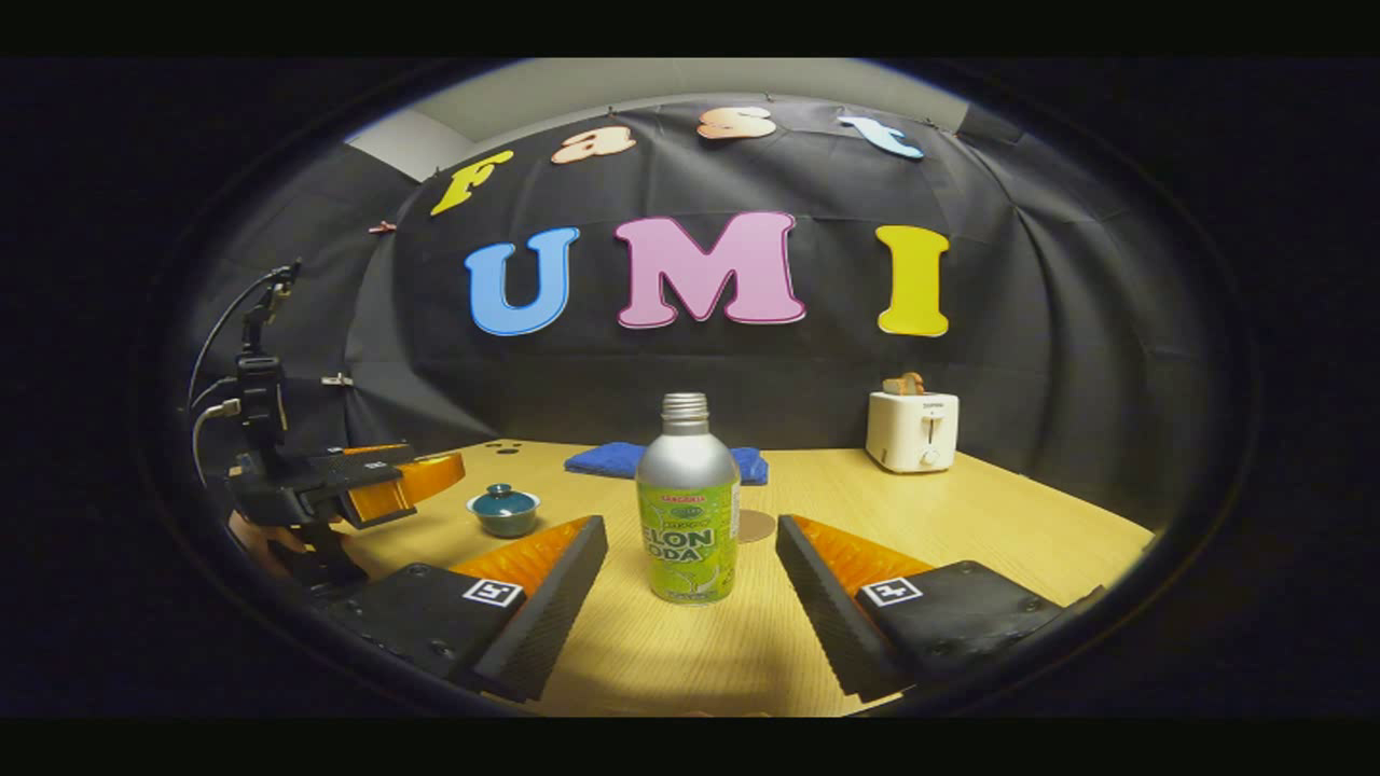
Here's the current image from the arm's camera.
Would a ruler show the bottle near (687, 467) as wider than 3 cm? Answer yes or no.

yes

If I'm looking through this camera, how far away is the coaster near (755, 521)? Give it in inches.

I'd estimate 14.6 in.

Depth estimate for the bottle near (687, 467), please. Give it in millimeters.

186 mm, roughly.

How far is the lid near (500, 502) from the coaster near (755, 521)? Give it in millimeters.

They're about 284 mm apart.

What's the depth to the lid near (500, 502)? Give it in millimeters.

Maybe 301 mm.

